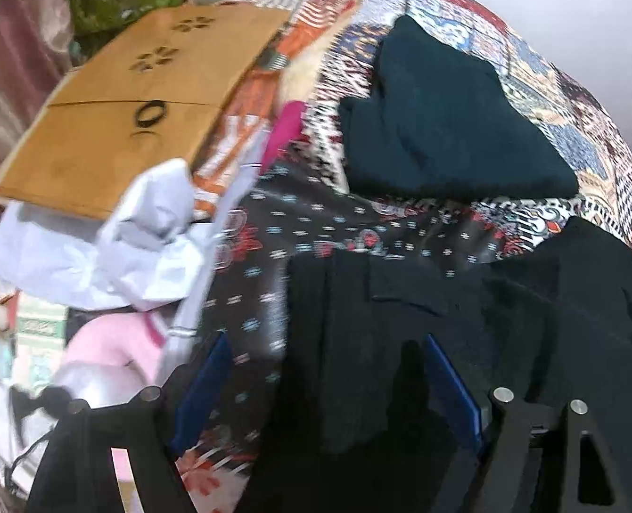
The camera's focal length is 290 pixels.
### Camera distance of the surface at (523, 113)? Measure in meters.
0.313 meters.

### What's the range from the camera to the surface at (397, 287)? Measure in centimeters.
15.1 centimeters.

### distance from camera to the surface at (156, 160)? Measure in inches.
9.8 inches.

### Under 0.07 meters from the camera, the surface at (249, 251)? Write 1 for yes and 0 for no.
0

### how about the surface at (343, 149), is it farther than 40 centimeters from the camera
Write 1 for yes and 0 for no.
0

